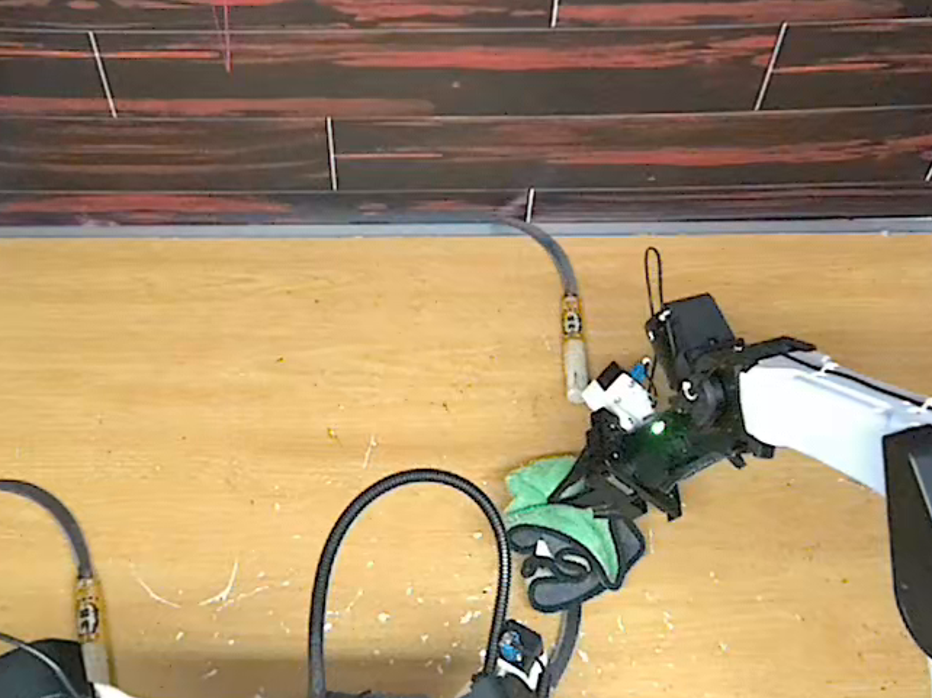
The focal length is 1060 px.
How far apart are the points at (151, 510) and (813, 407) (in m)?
0.61
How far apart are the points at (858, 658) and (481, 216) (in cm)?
60.7
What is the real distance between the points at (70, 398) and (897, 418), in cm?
78.4
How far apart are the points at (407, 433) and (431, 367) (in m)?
0.09
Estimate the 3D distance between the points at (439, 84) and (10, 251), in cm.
53.5
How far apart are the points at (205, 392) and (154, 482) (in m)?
0.11
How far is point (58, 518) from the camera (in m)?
0.99
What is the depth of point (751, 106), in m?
1.12
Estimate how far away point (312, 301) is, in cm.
115.7
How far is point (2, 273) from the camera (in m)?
1.21
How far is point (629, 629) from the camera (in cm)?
92.9
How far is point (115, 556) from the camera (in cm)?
97.8
